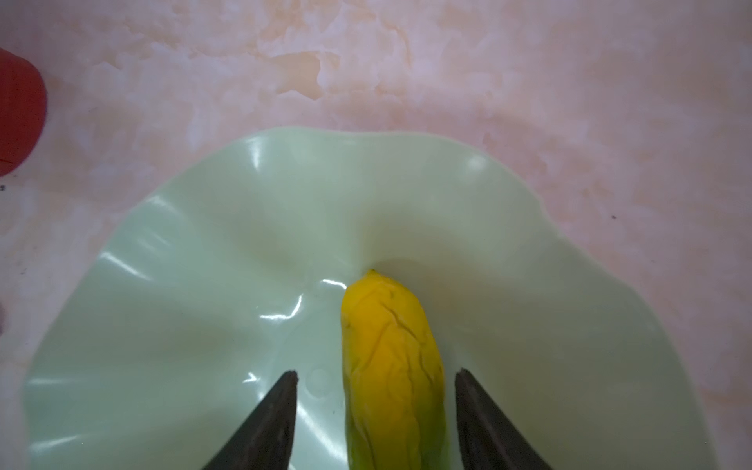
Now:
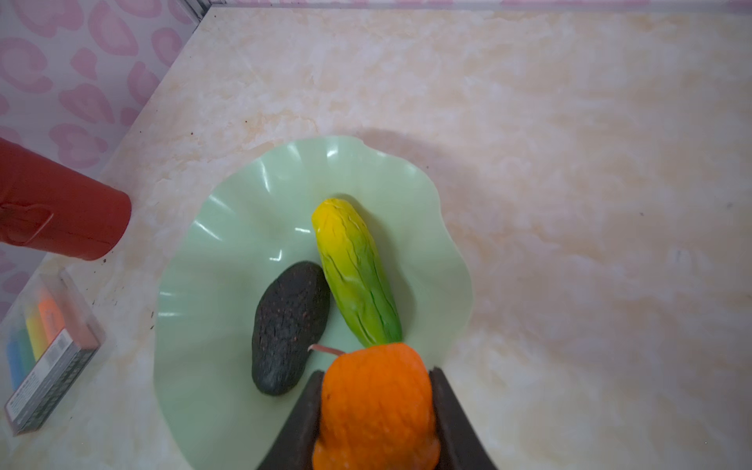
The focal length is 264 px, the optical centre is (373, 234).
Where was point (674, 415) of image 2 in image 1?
out of view
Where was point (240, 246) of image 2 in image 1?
[244, 281]
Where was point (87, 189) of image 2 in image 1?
out of view
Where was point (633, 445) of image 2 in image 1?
out of view
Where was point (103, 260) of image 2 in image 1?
[2, 185]
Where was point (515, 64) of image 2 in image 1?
out of view
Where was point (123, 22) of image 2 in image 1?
out of view
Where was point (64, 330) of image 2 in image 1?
out of view
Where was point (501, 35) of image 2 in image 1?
out of view
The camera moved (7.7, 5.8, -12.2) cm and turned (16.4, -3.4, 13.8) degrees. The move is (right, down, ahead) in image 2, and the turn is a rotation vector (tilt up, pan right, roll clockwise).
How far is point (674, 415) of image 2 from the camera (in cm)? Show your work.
Match in image 1: out of view, so can't triangulate
Depth ≈ 15.6 cm
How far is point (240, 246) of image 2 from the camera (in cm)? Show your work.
Match in image 1: (244, 281)
Lens distortion: small
With the camera's turn undone = (244, 281) rotated by (-16.4, 3.4, -13.8) degrees = (275, 394)
Shift in y = 394 − 246 = 148 px
Pixels from centre = 394 − 234 = 160 px
Depth = (focal length × move down − pixels from centre × move ahead) / shift = (264 × 5.8 − 160 × (-12.2)) / 148 = (1531.2 − (-1952)) / 148 = 3483.2 / 148 = 23.5 cm
